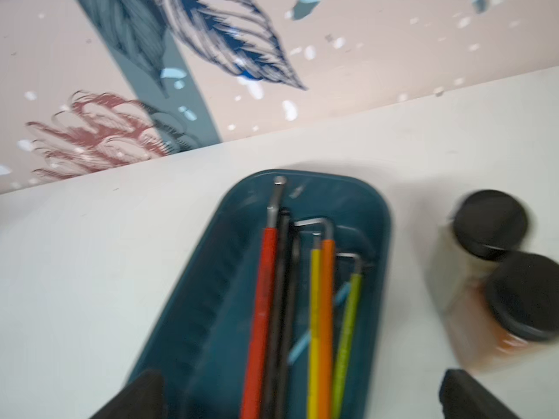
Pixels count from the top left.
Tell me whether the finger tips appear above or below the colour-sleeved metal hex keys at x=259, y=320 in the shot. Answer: The finger tips appear below the colour-sleeved metal hex keys at x=259, y=320 in the shot.
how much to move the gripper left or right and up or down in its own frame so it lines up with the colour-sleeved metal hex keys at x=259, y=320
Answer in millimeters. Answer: The gripper should go 35mm to the left and 96mm down.
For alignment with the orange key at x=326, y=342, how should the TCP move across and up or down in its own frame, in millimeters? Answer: The sideways and vertical offset from the gripper's axis to the orange key at x=326, y=342 is 22mm to the right and 104mm down.
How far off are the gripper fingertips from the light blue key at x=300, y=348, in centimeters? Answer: The gap is 16.8cm.
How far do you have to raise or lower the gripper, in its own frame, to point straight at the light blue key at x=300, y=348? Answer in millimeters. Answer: In the gripper frame, the vertical correction needed to align with the light blue key at x=300, y=348 is 120mm down.
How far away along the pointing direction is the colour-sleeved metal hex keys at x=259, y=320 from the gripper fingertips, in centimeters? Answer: Approximately 12.3cm.
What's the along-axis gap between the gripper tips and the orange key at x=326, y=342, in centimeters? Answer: 11.0cm more.
